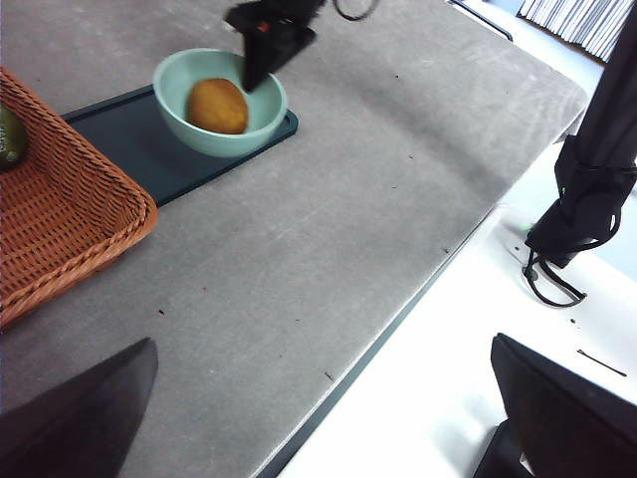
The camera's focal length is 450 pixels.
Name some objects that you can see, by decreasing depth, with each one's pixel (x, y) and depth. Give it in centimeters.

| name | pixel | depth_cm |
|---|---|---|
| dark blue tray | [129, 128] | 52.0 |
| light green bowl | [173, 79] | 48.4 |
| brown wicker basket | [67, 211] | 42.5 |
| dark green avocado | [13, 135] | 41.1 |

